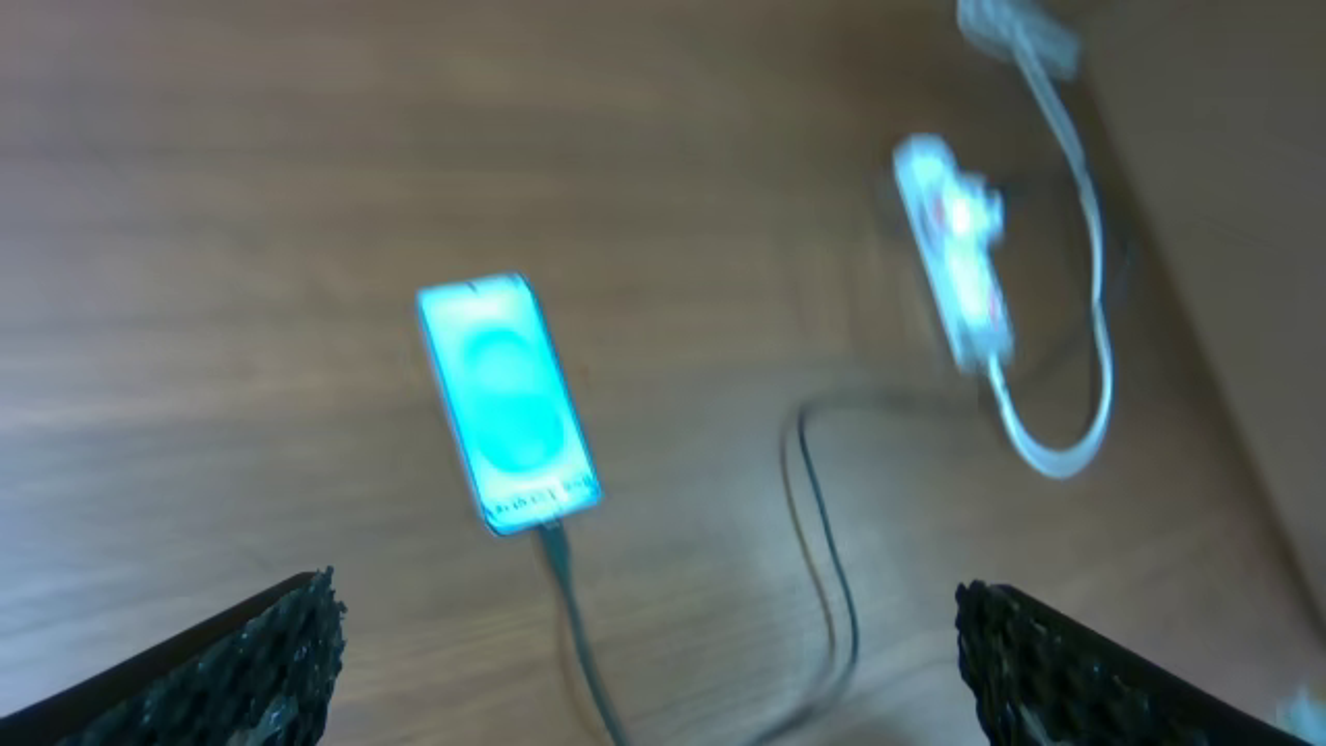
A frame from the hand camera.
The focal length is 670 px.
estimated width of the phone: 72 millimeters.
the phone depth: 392 millimeters.
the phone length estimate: 150 millimeters.
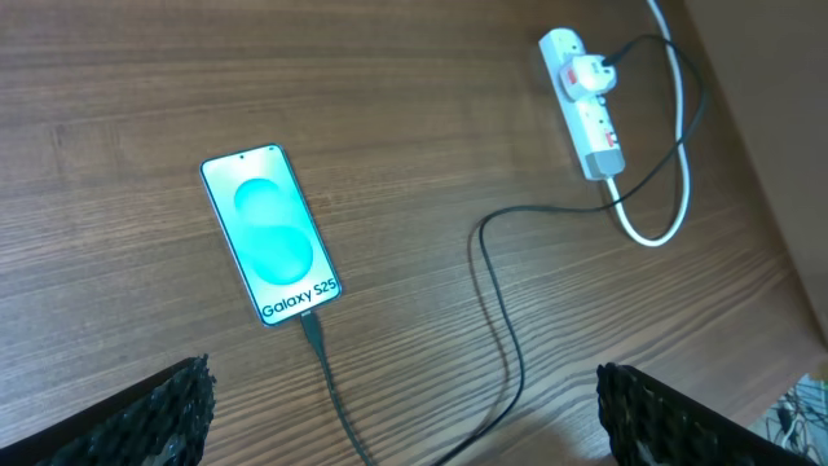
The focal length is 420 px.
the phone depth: 347 millimeters.
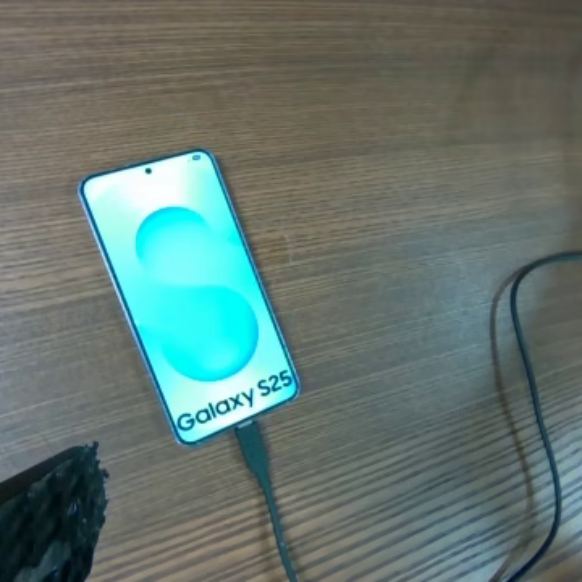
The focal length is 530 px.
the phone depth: 270 millimeters.
